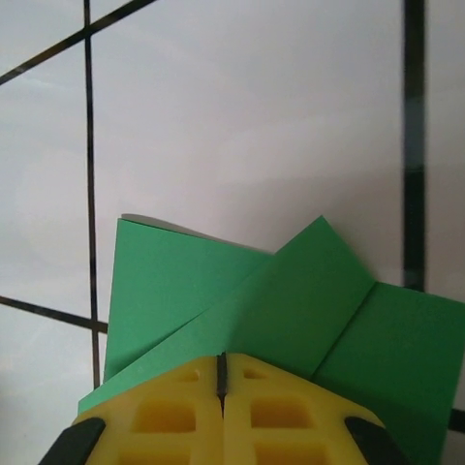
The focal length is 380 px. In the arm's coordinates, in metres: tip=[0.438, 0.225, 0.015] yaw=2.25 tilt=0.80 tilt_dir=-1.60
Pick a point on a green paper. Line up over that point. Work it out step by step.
Green paper: at (394, 362)
Spot straight below the gripper: (233, 373)
Error right in the image ~ 0.039 m
Error up in the image ~ 0.008 m
Image right, in the arm's axes = (cos(yaw), sin(yaw)) = (cos(2.25), sin(2.25)) = (-0.628, 0.778)
Image up, in the arm's axes = (-sin(yaw), cos(yaw)) = (-0.778, -0.628)
Move = error right * image right + error up * image up = 0.039 * (-0.628, 0.778) + 0.008 * (-0.778, -0.628) = (-0.031, 0.025) m
Target = tip + move = (0.438, 0.225) + (-0.031, 0.025) = (0.407, 0.250) m
Length of the move = sqrt((-0.031)**2 + 0.025**2) = 0.040 m
Lined up already (within 0.02 m)? 0.040 >= 0.02, so no
